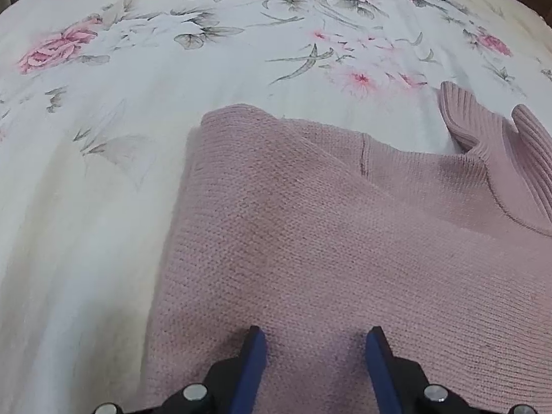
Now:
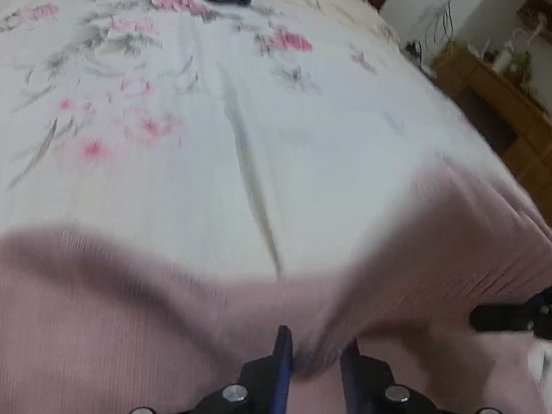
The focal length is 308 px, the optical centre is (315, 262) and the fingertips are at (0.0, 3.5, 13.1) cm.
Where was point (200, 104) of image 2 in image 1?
[438, 73]
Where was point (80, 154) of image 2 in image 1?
[349, 78]
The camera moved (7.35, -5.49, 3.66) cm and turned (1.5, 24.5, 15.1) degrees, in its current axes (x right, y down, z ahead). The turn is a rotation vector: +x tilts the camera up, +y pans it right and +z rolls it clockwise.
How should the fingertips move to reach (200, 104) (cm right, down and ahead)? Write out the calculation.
Same point in image 1: (438, 73)
Lens distortion: too large to triangulate
Estimated depth ≈ 27.0 cm
Right of the camera ≈ -11.9 cm
Down from the camera ≈ -16.3 cm
From the fingertips = (right, down, depth) - fingertips = (-11.9, -16.3, 27.0) - (0.0, 3.5, 13.1) = (-11.9, -19.8, 13.9) cm
Between the fingers? no
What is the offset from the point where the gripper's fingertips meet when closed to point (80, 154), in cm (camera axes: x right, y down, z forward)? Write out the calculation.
Same point in image 1: (349, 78)
Lens distortion: too large to triangulate
Estimated depth ≈ 17.1 cm
Right of the camera ≈ -17.8 cm
Down from the camera ≈ -8.2 cm
From the fingertips = (right, down, depth) - fingertips = (-17.8, -8.2, 17.1) - (0.0, 3.5, 13.1) = (-17.8, -11.7, 4.0) cm
Between the fingers? no
